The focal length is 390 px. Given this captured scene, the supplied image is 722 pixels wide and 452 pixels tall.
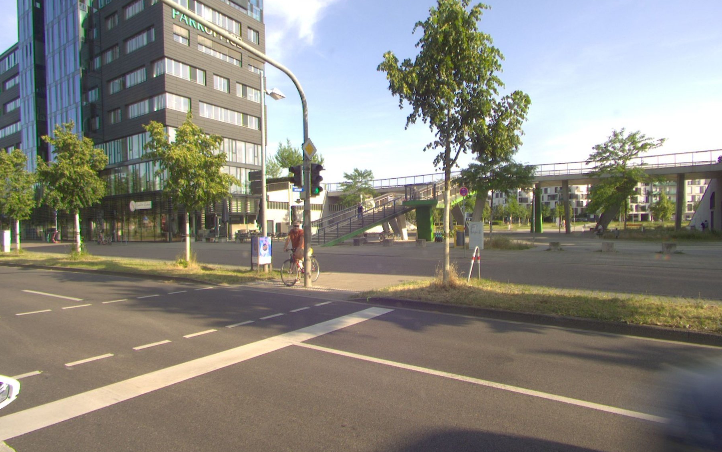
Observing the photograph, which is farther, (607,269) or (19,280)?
(607,269)

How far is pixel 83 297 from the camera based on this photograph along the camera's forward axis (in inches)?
352

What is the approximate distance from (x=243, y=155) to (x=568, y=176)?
3582cm

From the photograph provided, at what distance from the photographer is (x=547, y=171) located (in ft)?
137

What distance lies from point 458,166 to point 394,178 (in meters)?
43.2

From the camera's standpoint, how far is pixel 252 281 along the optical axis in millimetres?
11581

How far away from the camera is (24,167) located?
24013mm

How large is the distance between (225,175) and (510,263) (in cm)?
1181

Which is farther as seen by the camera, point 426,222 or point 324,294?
point 426,222

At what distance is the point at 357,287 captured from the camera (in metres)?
10.4

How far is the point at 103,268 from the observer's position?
14381 mm

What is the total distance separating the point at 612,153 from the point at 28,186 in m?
41.8

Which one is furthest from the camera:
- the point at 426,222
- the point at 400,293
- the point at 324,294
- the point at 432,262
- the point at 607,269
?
the point at 426,222

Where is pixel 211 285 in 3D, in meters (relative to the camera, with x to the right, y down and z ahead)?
(-4.07, 1.58, 10.77)

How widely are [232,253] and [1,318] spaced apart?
678 inches

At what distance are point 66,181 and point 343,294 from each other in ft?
53.1

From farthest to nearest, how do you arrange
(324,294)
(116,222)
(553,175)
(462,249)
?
(116,222), (553,175), (462,249), (324,294)

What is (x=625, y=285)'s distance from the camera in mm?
10928

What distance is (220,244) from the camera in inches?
1276

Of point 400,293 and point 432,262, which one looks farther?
point 432,262

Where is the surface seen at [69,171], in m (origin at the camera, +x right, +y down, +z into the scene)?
(-12.87, -2.33, 17.52)

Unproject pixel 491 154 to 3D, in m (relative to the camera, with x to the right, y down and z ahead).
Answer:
(2.71, -1.42, 8.11)

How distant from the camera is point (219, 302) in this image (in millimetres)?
8338
